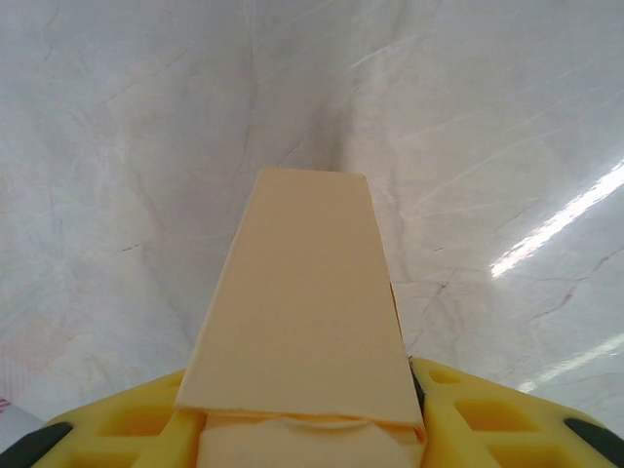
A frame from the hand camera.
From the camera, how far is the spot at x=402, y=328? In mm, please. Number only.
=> 218
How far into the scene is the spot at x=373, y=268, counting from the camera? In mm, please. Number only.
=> 94
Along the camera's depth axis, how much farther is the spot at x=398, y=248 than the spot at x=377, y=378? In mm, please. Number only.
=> 116
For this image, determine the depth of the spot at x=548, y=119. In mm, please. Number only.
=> 134
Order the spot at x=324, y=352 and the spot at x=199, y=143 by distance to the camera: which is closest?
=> spot at x=324, y=352
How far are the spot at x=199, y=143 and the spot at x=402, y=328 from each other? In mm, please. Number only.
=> 148
